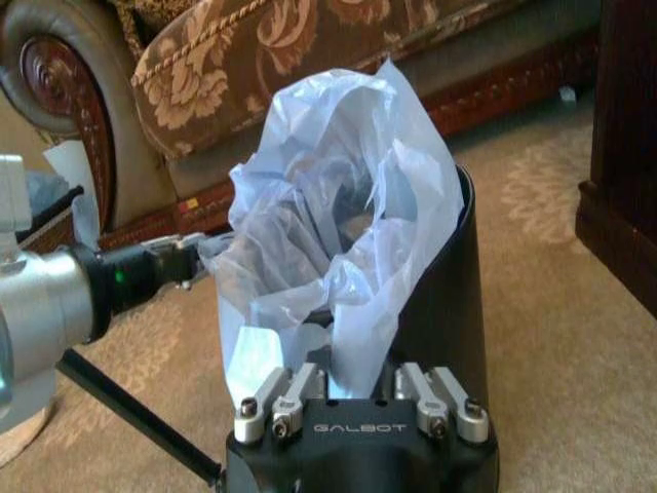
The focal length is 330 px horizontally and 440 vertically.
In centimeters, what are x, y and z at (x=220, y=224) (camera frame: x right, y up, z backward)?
(-31.0, 6.0, -93.2)

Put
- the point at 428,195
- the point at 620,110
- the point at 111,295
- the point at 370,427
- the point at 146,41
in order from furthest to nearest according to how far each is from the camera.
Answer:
the point at 146,41 > the point at 620,110 > the point at 111,295 > the point at 428,195 > the point at 370,427

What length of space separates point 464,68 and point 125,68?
818 millimetres

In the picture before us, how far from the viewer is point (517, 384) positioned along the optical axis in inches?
17.14

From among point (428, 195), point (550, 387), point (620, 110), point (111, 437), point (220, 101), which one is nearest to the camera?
point (428, 195)

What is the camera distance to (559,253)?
1.830 ft

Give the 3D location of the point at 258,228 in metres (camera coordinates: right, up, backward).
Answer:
(-0.075, 0.019, -0.344)

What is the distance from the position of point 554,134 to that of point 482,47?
0.792 ft

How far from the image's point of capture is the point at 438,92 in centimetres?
80.8

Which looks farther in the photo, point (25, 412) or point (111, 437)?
point (111, 437)

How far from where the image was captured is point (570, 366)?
1.403 ft

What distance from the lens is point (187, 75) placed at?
0.731 meters

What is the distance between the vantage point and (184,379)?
2.230 ft

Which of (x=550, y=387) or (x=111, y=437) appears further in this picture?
(x=111, y=437)

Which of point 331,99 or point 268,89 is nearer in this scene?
point 331,99

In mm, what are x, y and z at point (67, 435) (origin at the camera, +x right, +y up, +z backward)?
(-541, -281, -680)

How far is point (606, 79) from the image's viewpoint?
465 millimetres

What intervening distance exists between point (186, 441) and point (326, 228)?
0.286 metres

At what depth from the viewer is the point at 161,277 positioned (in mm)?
336

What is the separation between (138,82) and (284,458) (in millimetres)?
841

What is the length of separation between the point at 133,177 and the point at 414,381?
0.949 metres

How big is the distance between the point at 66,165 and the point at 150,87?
39.45 inches

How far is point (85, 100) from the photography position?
81.0 cm
